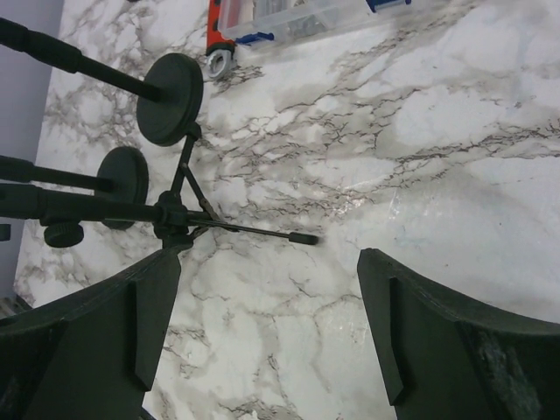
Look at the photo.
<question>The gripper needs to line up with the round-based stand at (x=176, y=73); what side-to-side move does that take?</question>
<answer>Left: 0.111 m.</answer>
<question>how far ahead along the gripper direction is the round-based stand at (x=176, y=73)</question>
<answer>0.286 m.</answer>
